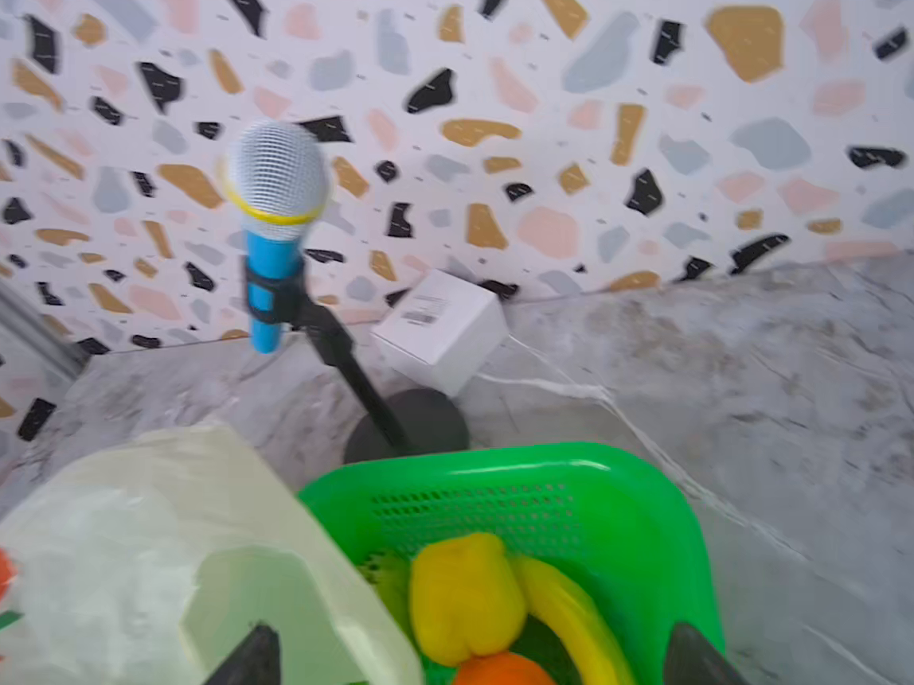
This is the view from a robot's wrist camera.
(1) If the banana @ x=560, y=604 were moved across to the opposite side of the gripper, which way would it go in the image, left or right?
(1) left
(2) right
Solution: 1
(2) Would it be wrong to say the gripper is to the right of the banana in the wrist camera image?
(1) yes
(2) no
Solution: 1
